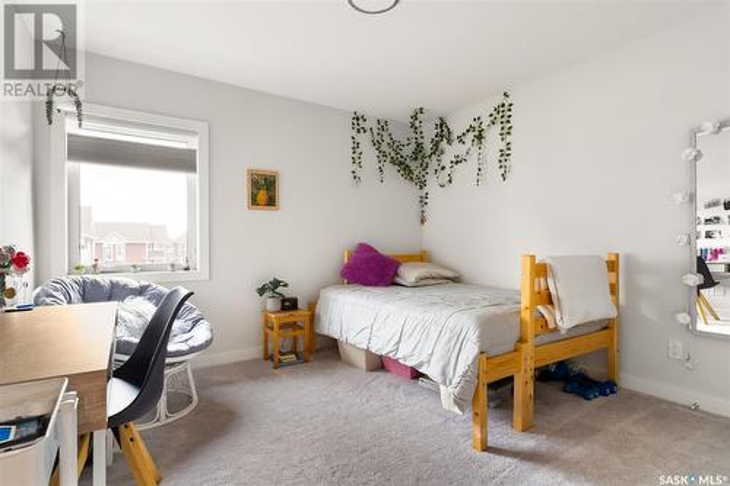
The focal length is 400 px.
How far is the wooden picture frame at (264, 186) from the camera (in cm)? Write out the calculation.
Endpoints: (263, 169), (263, 209)
Actual span ≈ 37.4 cm
Apparent span = 209 − 169 = 40 px
Distance = focal length × actual span ÷ apparent span = 400 × 37.4 ÷ 40 = 374.0 cm
